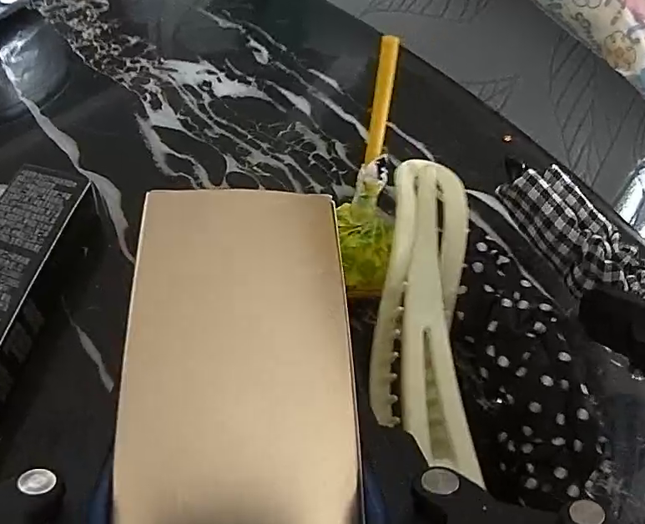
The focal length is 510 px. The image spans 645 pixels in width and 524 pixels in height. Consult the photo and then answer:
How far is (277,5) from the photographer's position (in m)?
0.258

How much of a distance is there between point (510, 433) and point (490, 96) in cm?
31.0

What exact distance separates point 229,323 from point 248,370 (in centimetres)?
1.0

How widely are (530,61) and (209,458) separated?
14.66 inches

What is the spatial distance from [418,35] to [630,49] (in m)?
0.191

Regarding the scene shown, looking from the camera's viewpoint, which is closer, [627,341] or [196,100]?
[627,341]

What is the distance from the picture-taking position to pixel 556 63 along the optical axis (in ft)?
1.114

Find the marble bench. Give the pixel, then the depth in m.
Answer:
(152, 105), 0.192 m

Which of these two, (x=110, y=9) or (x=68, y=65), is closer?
(x=68, y=65)

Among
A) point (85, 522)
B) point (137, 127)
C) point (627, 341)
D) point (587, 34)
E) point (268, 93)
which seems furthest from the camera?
point (587, 34)

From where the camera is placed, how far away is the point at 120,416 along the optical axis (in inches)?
3.29

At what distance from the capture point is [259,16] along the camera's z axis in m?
0.247

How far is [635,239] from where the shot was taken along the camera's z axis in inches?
8.25

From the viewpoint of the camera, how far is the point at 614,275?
0.144 meters

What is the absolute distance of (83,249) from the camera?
14.7 cm

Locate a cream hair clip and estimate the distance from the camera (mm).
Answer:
[428, 320], 133 mm

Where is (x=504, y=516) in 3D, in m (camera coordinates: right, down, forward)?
(0.032, 0.041, 0.074)

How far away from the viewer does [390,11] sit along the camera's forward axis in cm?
39.9

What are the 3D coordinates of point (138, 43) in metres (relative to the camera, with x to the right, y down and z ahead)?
(-0.084, -0.104, 0.216)

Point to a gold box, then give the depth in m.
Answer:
[236,421], 0.088 m
